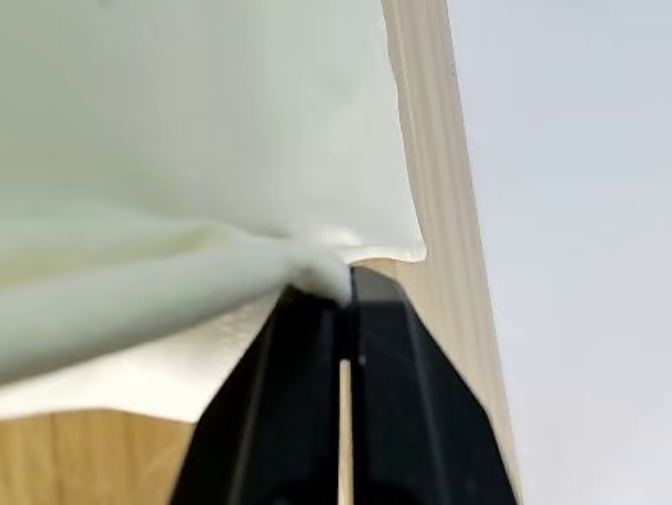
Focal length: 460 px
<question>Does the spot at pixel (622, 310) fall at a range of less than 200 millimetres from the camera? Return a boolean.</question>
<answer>False</answer>
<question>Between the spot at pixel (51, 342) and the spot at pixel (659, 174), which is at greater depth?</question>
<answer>The spot at pixel (659, 174).</answer>
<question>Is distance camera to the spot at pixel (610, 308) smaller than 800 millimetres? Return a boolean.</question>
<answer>True</answer>
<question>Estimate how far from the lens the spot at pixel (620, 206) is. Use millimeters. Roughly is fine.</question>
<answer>Approximately 460 millimetres.</answer>
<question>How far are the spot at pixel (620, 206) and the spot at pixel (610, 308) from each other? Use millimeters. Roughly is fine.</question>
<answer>Approximately 102 millimetres.</answer>
